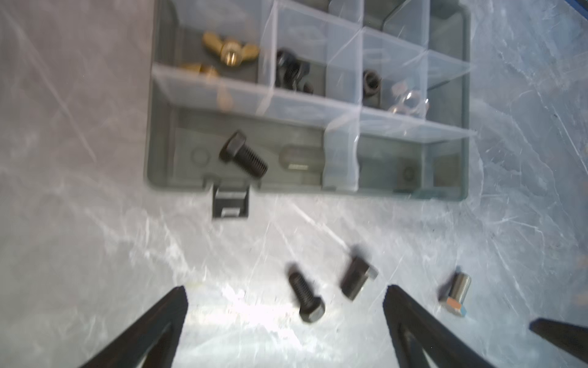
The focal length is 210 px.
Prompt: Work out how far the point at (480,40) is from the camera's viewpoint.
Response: 30.9 centimetres, roughly.

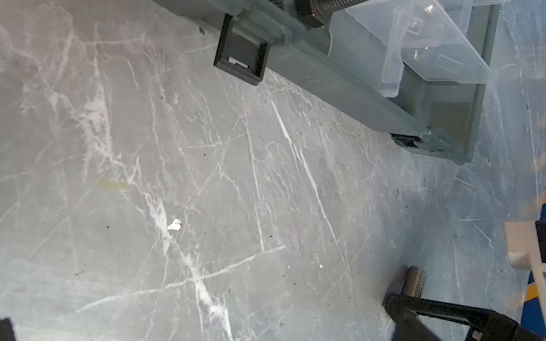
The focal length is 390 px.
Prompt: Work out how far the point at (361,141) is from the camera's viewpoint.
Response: 32.0 centimetres, roughly.

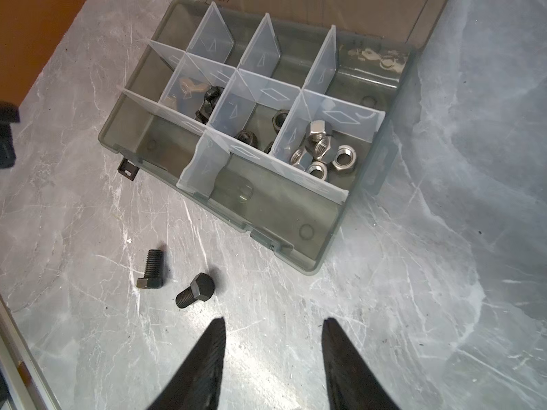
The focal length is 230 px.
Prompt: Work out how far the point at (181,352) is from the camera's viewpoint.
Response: 25.2 centimetres, roughly.

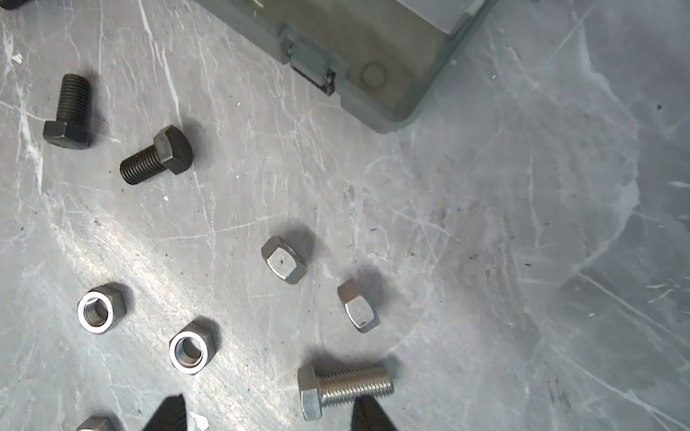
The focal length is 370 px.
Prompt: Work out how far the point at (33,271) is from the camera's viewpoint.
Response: 20.9 centimetres, roughly.

